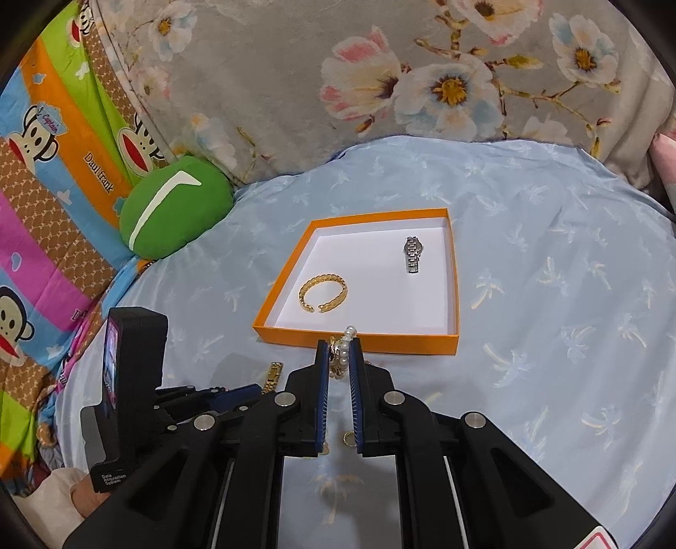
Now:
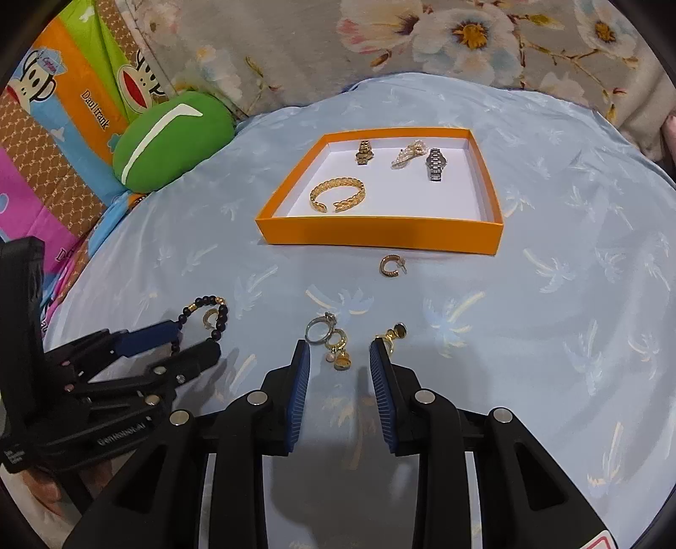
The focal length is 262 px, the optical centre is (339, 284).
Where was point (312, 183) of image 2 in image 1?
[301, 276]
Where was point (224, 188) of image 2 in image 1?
[225, 271]
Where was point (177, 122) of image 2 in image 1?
[177, 191]
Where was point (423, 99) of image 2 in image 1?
[406, 169]
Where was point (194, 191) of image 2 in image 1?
[198, 269]
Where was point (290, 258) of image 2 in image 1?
[283, 358]
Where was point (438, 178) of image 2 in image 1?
[415, 270]
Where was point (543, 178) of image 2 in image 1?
[519, 251]
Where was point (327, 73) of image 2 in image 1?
[315, 141]
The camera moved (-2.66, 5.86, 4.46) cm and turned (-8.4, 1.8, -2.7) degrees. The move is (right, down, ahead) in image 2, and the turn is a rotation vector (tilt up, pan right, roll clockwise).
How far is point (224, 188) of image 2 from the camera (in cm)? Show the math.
In image 1: (225, 271)
Lens distortion: too large to triangulate
Depth by eye: about 36.9 cm
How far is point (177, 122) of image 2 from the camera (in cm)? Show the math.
In image 1: (177, 191)
Lens distortion: too large to triangulate
Depth by eye: about 47.3 cm
